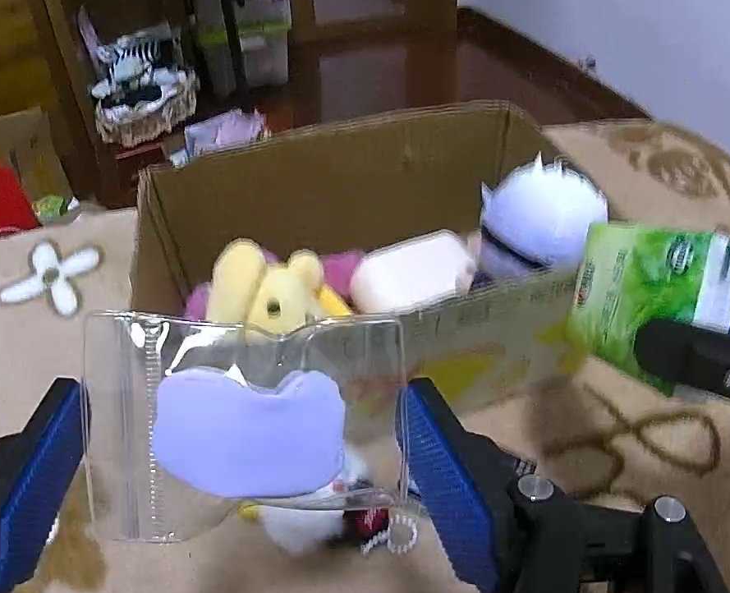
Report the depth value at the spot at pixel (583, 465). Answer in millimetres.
265 mm
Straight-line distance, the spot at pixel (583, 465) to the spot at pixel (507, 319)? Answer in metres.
0.115 m
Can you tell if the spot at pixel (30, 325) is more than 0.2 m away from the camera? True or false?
true
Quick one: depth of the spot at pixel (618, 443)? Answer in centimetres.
27.1 cm
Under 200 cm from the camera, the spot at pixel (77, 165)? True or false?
true
